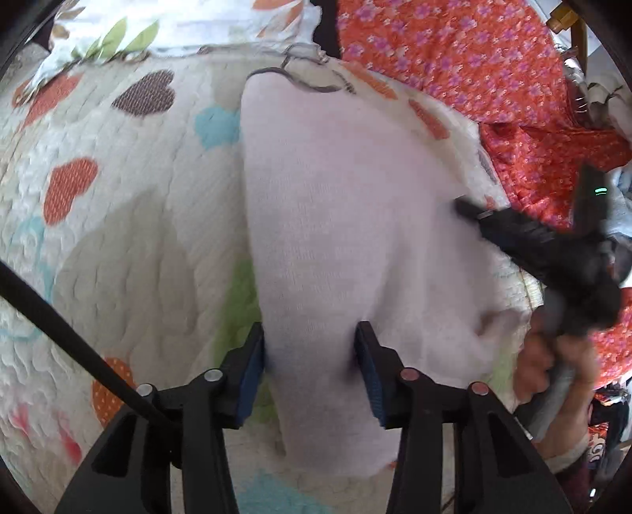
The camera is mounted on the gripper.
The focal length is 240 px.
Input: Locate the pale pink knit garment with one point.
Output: (x=336, y=237)
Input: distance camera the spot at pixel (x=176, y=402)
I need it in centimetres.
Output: Relative to the camera, the spot at pixel (x=176, y=402) sits at a depth of 6 centimeters.
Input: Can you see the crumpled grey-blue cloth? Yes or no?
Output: no
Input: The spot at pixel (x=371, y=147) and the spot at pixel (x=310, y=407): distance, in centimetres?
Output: As the crow flies, the spot at pixel (x=371, y=147) to the spot at pixel (x=310, y=407) is 20 centimeters.
